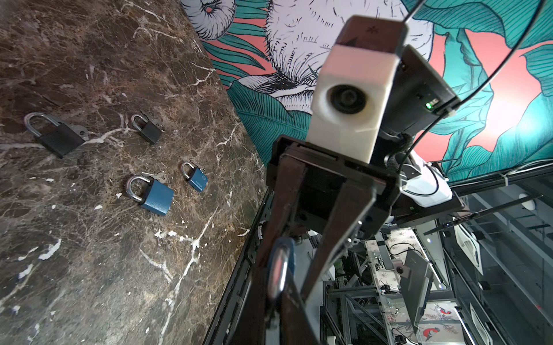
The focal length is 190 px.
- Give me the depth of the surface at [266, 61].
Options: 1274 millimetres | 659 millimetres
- 659 millimetres
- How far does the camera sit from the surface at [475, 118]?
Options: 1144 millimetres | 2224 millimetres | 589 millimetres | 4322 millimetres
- 589 millimetres
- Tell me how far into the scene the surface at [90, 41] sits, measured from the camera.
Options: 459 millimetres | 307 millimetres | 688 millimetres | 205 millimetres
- 307 millimetres
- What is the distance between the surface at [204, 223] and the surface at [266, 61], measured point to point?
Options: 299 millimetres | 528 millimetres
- 528 millimetres
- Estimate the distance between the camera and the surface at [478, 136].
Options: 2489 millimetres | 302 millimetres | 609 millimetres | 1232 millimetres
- 609 millimetres
